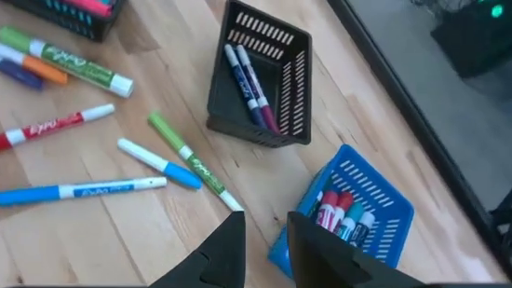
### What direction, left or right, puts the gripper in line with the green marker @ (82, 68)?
left

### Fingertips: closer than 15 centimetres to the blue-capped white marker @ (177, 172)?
nope

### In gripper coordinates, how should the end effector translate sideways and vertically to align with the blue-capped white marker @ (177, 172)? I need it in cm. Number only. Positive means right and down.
[-6.9, 4.9]

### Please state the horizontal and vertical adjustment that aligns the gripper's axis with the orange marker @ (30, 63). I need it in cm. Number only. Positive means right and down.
[-19.7, -5.1]

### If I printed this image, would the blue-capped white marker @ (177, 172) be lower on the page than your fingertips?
nope

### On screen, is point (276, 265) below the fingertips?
yep

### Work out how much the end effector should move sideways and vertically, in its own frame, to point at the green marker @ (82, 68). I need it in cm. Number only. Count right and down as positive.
[-15.7, -4.6]

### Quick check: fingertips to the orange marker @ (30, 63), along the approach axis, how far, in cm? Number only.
18.8

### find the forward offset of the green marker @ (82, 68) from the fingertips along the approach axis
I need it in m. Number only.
0.200

